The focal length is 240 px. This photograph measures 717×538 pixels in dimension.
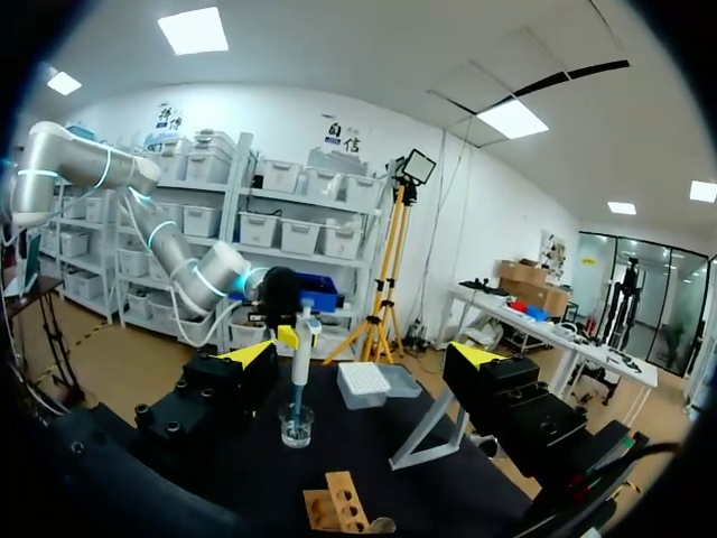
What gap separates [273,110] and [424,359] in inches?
119.31

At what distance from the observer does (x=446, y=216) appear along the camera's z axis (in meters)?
2.668

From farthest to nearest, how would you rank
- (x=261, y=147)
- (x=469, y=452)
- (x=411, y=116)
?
1. (x=411, y=116)
2. (x=261, y=147)
3. (x=469, y=452)

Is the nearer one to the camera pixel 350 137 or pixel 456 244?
pixel 350 137

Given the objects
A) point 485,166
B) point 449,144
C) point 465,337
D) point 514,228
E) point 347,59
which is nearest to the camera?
point 347,59

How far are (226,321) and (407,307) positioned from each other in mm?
1913

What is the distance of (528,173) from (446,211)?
5.944ft

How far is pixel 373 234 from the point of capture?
2197mm

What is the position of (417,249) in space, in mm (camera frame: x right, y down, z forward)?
(600, -142, 2589)

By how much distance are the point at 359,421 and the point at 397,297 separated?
2186 mm

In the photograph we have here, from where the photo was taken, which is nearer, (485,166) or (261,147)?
(261,147)

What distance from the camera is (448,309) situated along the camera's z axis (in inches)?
102.19

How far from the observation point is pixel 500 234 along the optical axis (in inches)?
117.96

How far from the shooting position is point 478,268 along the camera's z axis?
9.701 ft

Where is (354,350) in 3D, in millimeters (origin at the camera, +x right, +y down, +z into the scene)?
(-79, 792, 2023)

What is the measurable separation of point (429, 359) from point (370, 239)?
1.438 metres

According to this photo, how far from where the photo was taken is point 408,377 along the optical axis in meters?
0.628

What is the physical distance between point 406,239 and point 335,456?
2.335 m

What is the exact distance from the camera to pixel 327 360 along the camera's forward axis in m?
1.729

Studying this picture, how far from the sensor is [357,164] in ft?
7.317

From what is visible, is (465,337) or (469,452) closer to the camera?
(469,452)

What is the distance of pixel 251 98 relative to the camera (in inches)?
70.91

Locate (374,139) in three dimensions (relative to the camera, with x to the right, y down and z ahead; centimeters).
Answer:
(11.9, -128.8, 225.4)
